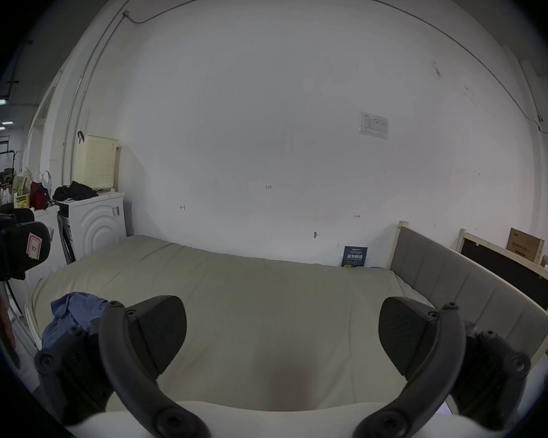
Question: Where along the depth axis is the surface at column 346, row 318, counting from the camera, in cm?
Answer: 60 centimetres

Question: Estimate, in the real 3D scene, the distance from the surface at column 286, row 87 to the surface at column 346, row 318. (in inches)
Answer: 53 inches

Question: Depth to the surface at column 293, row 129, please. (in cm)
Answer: 102 centimetres

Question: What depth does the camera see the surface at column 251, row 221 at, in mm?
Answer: 1168 millimetres

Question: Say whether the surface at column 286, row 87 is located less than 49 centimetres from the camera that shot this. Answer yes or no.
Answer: No

